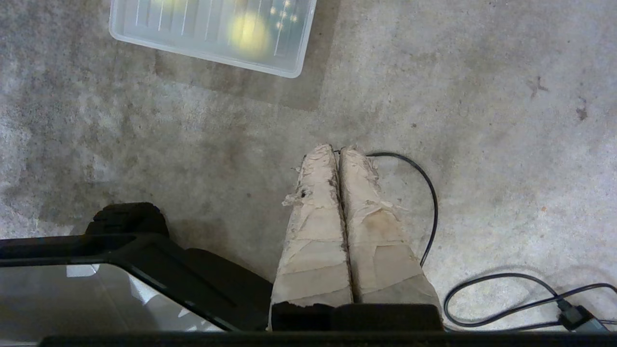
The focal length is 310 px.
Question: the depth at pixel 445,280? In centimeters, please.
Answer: approximately 53.7 cm

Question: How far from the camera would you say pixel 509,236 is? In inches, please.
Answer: approximately 20.3 in

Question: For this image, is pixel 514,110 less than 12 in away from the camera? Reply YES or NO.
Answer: NO

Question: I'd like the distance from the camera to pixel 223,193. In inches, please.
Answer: approximately 21.0 in

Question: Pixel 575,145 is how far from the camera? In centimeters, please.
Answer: approximately 48.3 cm

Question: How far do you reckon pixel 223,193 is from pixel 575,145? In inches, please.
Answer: approximately 22.6 in

